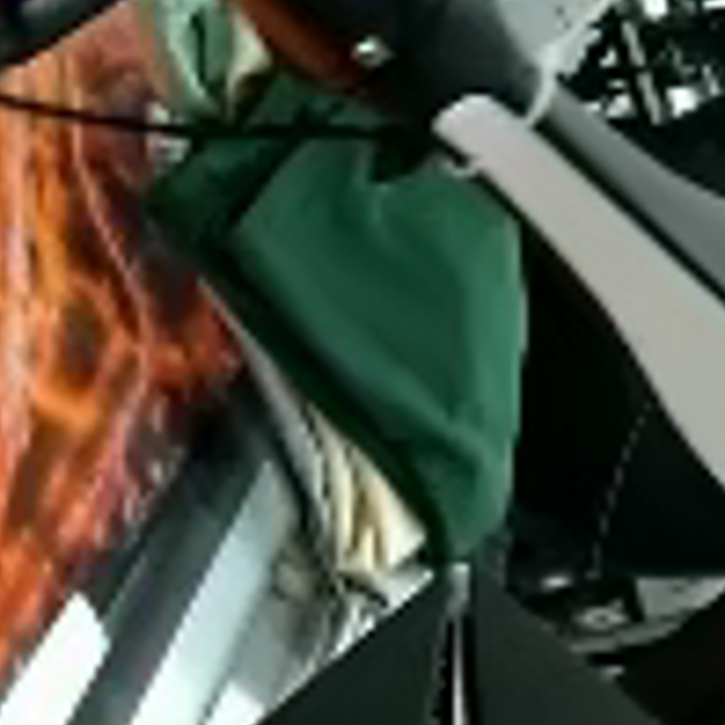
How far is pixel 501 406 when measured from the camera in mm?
1029

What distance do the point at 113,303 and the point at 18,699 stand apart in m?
0.199

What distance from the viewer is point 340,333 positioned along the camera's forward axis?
904mm

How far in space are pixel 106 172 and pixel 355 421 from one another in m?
0.218

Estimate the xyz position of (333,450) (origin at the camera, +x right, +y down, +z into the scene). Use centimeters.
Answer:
(-1.6, 4.7, 94.8)

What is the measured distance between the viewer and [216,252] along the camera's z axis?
33.34 inches

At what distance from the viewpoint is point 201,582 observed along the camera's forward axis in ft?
2.650

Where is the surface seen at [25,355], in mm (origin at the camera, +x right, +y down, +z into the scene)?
(-130, -3, 688)

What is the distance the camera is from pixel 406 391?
942 millimetres

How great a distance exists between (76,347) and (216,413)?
0.138m

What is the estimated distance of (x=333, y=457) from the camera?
0.950m

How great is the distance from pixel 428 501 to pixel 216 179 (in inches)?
9.34

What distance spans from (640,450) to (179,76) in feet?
3.179

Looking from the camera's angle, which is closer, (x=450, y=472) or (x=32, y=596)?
(x=32, y=596)

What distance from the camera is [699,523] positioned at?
5.750 feet

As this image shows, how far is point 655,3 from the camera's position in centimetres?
278.7

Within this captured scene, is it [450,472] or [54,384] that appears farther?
[450,472]

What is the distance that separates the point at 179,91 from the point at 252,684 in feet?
0.951

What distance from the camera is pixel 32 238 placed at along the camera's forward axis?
28.03 inches

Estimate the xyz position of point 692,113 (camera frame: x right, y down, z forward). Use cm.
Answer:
(32.4, -24.5, 171.9)
